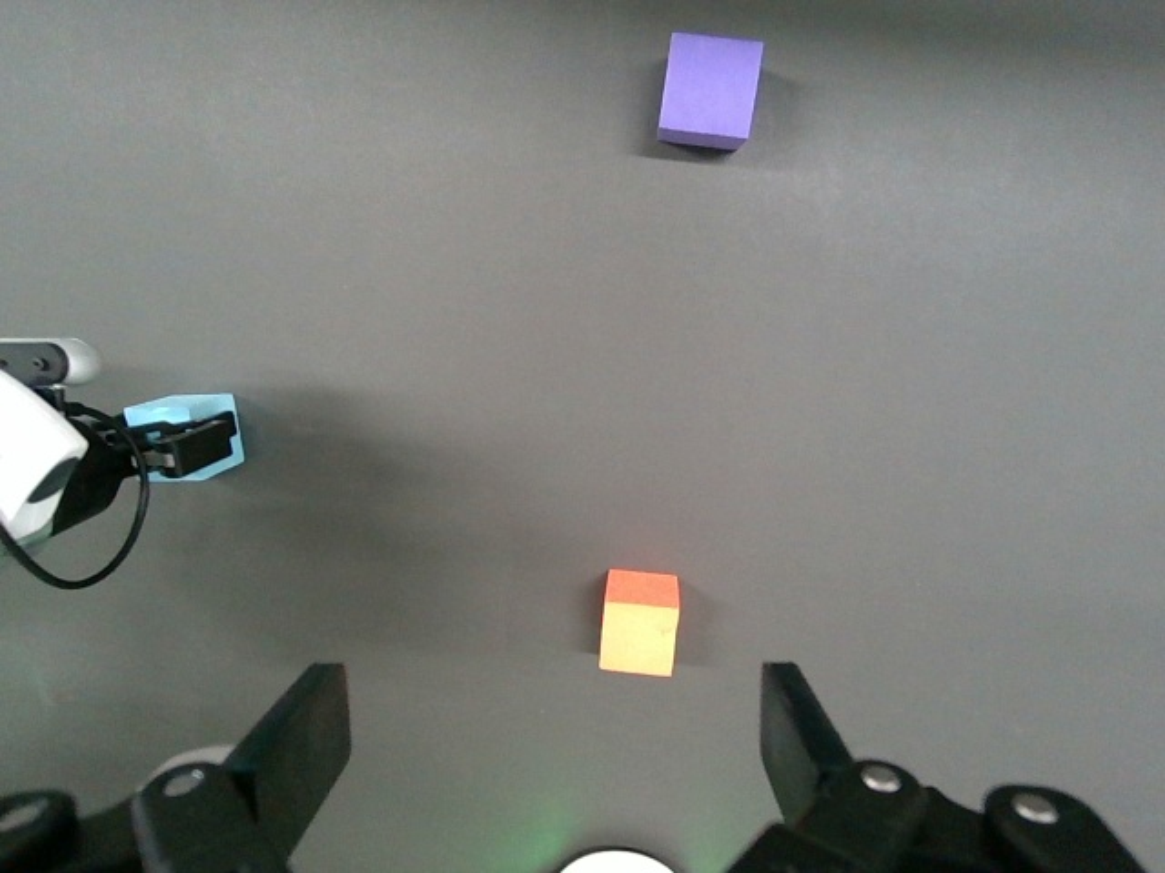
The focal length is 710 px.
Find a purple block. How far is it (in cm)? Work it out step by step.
Location: (714, 71)
Opposite edges: (664, 85), (754, 97)
Apparent size = √((754 - 664)² + (97 - 85)²) = 91 px
Actual size ≈ 6.2 cm
Depth = focal length · actual size / apparent size = 710 · 6.2 / 91 = 48.4 cm
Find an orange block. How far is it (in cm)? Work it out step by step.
Location: (641, 601)
Opposite edges: (635, 672), (645, 574)
Apparent size = √((645 - 635)² + (672 - 574)²) = 99 px
Actual size ≈ 8.1 cm
Depth = focal length · actual size / apparent size = 710 · 8.1 / 99 = 58.1 cm
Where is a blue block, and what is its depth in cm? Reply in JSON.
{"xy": [184, 408], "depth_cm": 55.8}
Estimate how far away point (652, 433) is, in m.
0.59
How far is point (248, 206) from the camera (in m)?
0.57
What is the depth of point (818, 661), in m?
0.63
